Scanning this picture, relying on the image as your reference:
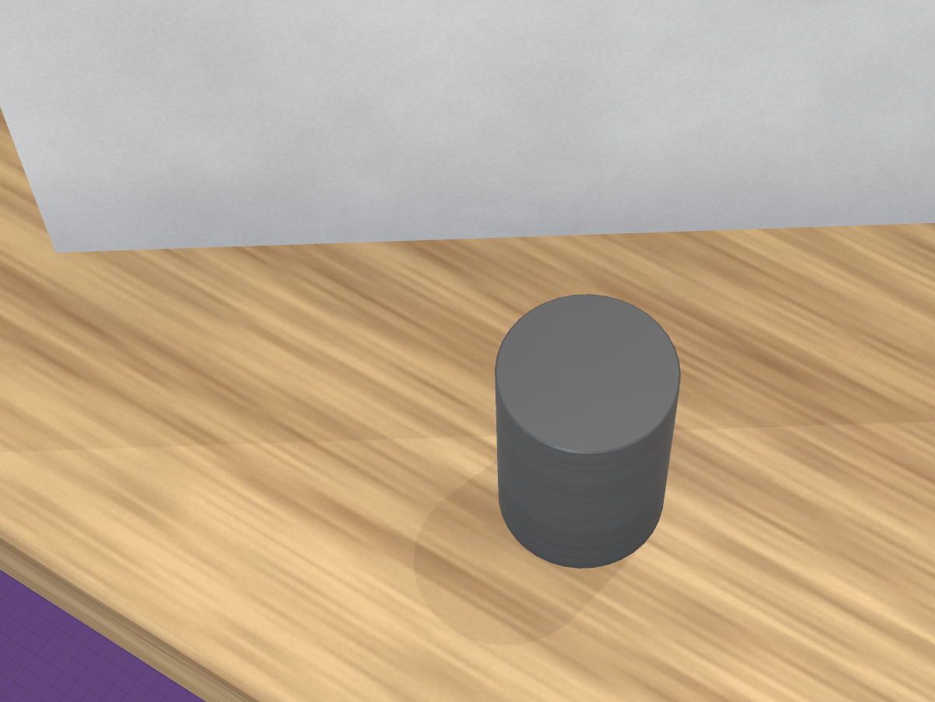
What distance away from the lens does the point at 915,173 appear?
0.420m

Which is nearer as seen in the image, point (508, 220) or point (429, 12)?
point (429, 12)

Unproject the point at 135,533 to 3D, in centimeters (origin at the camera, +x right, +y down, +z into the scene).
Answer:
(-7.1, 3.9, 40.0)

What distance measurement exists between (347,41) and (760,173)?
10.1cm

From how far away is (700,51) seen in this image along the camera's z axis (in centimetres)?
38.2

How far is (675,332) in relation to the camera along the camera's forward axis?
42.3cm

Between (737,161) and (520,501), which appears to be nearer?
(520,501)

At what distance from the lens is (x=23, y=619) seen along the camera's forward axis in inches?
44.61

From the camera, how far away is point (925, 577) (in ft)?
1.279

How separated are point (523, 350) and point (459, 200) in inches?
2.89

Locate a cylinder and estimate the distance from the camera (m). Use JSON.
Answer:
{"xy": [584, 428], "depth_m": 0.352}

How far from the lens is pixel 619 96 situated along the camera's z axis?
0.394 metres

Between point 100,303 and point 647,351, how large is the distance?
0.457 ft

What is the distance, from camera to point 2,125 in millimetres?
459

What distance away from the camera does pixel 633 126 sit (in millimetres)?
403

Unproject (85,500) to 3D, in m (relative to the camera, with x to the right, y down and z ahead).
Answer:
(-0.083, 0.032, 0.405)

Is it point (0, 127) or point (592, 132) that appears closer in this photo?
point (592, 132)

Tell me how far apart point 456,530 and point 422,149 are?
83 millimetres
